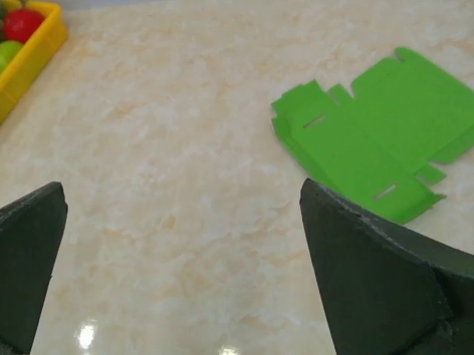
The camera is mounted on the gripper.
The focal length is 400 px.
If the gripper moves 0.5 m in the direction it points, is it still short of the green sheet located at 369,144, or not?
No.
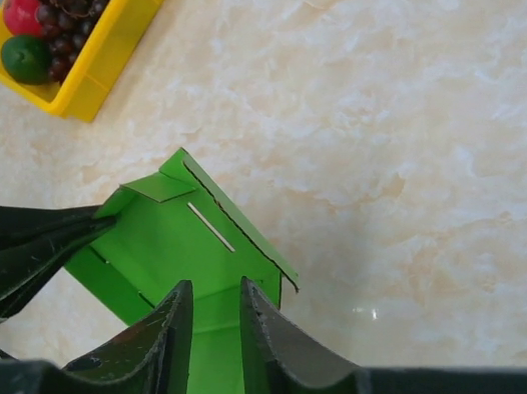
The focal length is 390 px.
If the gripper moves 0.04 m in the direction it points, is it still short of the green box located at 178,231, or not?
Yes.
